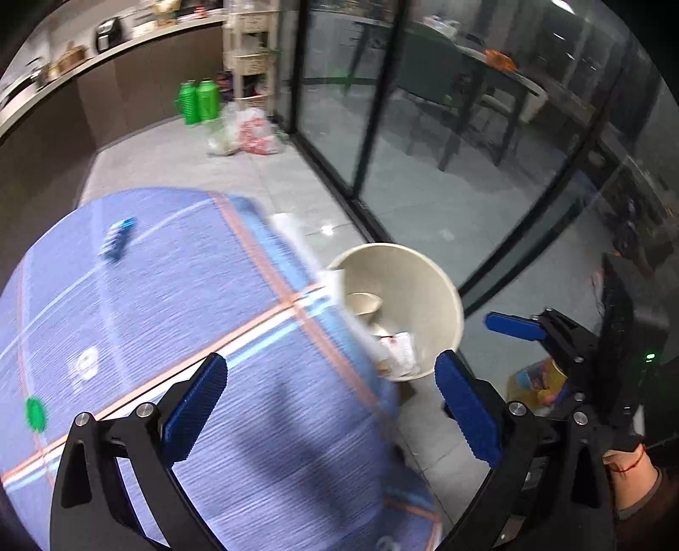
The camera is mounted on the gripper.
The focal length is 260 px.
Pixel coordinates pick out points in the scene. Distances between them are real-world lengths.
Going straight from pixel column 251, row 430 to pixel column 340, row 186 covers 1115 mm.
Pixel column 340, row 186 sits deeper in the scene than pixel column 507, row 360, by 474 mm.
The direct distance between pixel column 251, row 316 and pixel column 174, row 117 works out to 2156 mm.
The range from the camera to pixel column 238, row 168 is 1152 mm.
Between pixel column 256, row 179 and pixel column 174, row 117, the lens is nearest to pixel column 256, row 179.
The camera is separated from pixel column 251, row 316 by 179 mm.
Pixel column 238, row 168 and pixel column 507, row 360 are 1399 mm apart.
